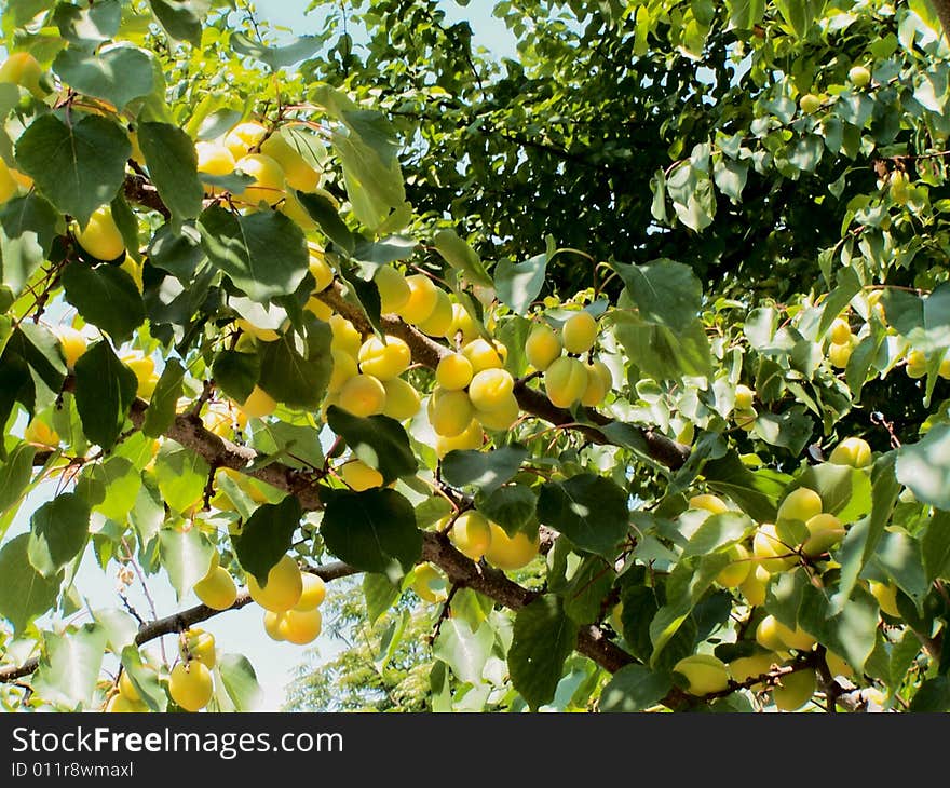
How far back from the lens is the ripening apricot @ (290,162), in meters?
0.955

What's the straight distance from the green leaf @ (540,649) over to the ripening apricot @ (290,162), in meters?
0.366

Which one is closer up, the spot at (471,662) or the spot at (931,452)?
spot at (931,452)

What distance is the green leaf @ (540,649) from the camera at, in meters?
1.047

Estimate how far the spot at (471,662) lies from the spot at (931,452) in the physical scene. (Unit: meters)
0.476

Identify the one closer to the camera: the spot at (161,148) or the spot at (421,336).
spot at (161,148)

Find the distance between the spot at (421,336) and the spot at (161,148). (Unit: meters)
0.298

